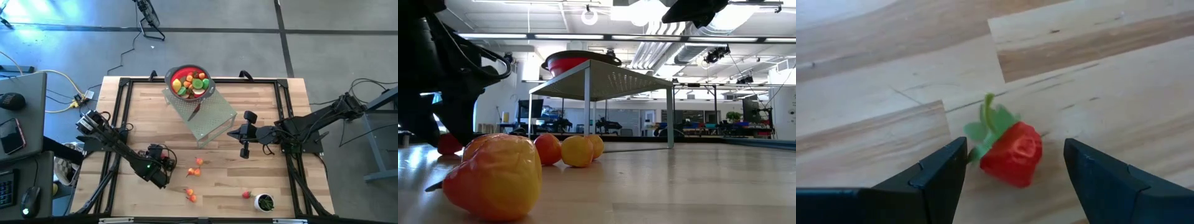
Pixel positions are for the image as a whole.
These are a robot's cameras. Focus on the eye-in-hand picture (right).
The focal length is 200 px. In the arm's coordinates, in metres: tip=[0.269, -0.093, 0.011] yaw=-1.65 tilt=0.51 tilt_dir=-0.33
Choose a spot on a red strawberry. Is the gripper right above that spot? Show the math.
Red strawberry: at (1012, 152)
Where the gripper would land: (1014, 148)
Offset right in the image ≈ -0.005 m
Offset up in the image ≈ 0.000 m
Image right, in the arm's axes = (cos(yaw), sin(yaw)) = (cos(-1.65), sin(-1.65)) = (-0.079, -0.997)
Image up, in the arm's axes = (-sin(yaw), cos(yaw)) = (0.997, -0.079)
Move = offset right × image right + offset up × image up = -0.005 × (-0.079, -0.997) + 0.000 × (0.997, -0.079) = (0.000, 0.005) m
New position = tip + move = (0.269, -0.093) + (0.000, 0.005) = (0.269, -0.088) m
Distance to move = √(0.000² + 0.005²) = 0.005 m
Lined up (within 0.02 m)? 0.005 < 0.02, so yes
